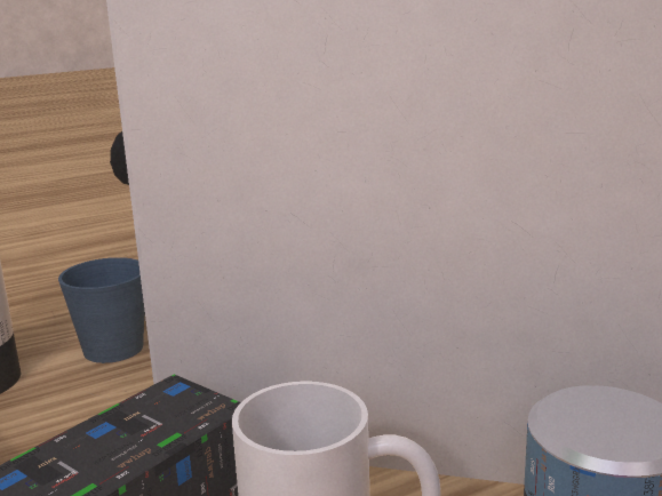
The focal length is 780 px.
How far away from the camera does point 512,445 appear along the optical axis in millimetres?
494

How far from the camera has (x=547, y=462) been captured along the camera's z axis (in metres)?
0.357

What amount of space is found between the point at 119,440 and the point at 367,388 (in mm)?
160

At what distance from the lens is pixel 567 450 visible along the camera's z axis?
349 mm

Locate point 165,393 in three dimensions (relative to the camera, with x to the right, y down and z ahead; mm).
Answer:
(-103, 90, 480)

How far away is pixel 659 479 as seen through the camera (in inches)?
13.29

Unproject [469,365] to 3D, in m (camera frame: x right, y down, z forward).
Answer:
(0.086, 0.072, 0.482)

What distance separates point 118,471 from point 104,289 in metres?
0.264

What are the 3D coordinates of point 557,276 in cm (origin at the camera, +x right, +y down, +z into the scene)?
(13.1, 1.6, 45.0)

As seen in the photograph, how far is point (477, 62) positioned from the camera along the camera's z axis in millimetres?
420

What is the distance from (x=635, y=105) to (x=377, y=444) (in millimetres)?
221

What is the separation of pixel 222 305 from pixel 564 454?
244 mm

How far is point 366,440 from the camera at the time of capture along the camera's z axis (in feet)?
1.265

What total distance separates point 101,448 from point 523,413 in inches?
9.94

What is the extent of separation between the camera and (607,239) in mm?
436

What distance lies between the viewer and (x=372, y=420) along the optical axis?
0.512 meters

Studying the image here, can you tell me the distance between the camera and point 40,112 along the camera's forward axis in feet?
6.641
